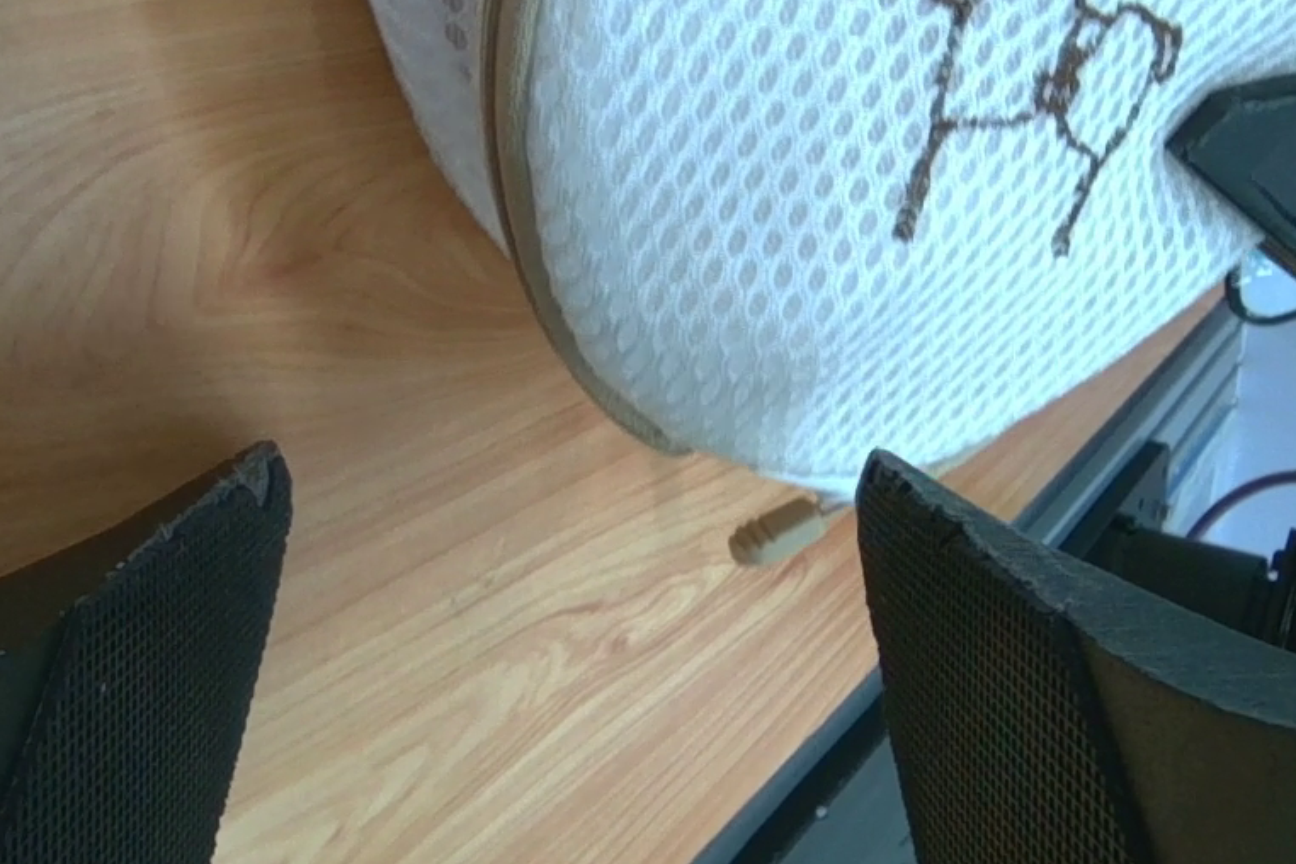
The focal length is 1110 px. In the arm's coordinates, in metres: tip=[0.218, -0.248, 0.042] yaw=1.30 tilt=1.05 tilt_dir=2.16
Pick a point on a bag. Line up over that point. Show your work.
Bag: pixel (900, 101)
Going straight down, the gripper lands at: (394, 435)
Gap right in the picture ~ 0.028 m
Gap up in the picture ~ 0.050 m
Picture right, in the arm's axes = (cos(yaw), sin(yaw)) = (cos(1.30), sin(1.30)) = (0.267, 0.964)
Picture up, in the arm's axes = (-sin(yaw), cos(yaw)) = (-0.964, 0.267)
Move = gap right * picture right + gap up * picture up = 0.028 * (0.267, 0.964) + 0.050 * (-0.964, 0.267) = (-0.041, 0.040) m
New position = tip + move = (0.218, -0.248) + (-0.041, 0.040) = (0.177, -0.208) m
Distance to move = sqrt((-0.041)**2 + 0.040**2) = 0.057 m
Lined up before moving (within 0.02 m)? 0.057 >= 0.02, so no
